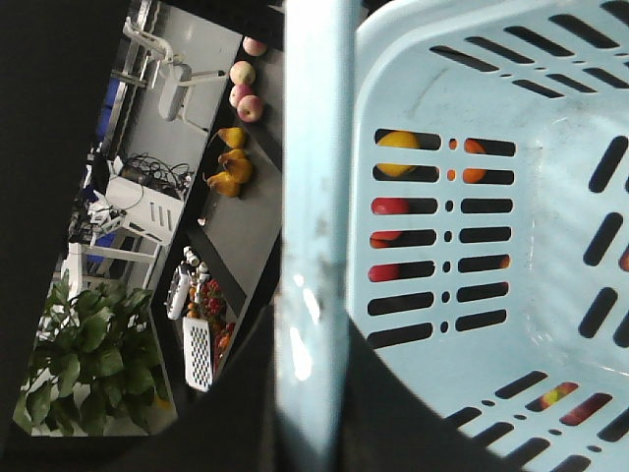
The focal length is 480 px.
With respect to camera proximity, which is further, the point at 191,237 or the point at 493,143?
the point at 191,237

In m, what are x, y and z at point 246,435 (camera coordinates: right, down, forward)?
(-0.008, 0.030, 0.066)

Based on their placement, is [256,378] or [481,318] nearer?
[256,378]

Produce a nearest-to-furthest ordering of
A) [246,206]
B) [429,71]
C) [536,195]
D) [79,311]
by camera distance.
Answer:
1. [429,71]
2. [536,195]
3. [246,206]
4. [79,311]

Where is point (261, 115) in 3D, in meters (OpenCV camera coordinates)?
(-0.134, -0.317, 1.521)

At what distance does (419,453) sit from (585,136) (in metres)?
0.263

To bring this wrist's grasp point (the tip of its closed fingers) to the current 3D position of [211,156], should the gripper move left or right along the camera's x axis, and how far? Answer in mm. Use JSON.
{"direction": "left", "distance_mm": 326}

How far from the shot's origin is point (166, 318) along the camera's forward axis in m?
1.849

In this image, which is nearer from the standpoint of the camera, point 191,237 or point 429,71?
point 429,71

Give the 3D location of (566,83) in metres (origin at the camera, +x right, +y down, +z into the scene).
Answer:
(0.126, -0.064, 0.236)

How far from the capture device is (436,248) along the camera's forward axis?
0.915 ft

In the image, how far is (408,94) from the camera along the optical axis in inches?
8.89

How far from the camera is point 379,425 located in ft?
0.227

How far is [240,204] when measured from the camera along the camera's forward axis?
1524mm

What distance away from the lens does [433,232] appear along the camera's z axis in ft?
0.918

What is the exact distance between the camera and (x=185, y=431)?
0.067m

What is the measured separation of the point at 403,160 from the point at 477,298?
0.097 meters

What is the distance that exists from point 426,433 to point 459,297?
219 mm

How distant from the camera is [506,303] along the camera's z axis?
29.9 cm

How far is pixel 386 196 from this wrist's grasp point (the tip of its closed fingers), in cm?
14.1

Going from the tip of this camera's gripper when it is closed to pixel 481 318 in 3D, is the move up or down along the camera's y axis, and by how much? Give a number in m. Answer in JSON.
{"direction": "down", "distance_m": 0.030}

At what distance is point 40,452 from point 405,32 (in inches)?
48.99

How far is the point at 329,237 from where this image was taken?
77 mm

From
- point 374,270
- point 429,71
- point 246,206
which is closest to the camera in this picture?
point 429,71

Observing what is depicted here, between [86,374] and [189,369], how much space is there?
4.071 feet

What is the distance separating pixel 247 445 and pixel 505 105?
0.783 feet

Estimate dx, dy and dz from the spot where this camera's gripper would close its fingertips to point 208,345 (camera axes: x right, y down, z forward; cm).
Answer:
(-28.4, 35.3, 132.6)
